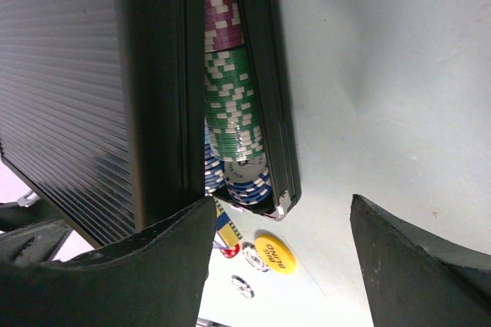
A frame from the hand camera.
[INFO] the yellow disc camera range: 30.8 centimetres
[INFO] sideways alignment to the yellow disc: left by 0.8 centimetres
